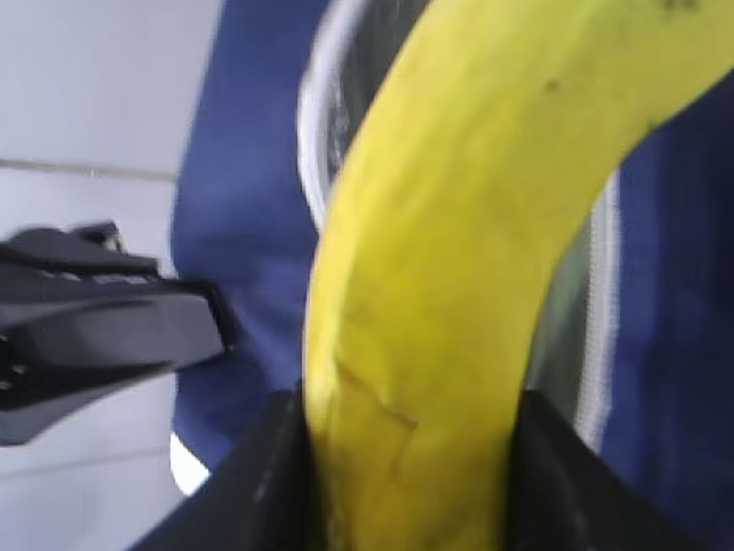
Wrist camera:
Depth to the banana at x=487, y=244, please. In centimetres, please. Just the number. 9.4
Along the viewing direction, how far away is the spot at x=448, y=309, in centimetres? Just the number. 9.4
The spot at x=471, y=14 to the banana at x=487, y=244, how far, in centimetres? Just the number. 2.8
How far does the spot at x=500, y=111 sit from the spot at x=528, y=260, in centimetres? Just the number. 1.9
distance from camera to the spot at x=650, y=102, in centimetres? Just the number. 9.6
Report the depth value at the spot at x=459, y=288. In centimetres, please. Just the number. 9.4
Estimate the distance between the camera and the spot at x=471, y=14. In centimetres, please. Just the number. 9.4
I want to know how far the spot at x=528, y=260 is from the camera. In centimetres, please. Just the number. 9.6
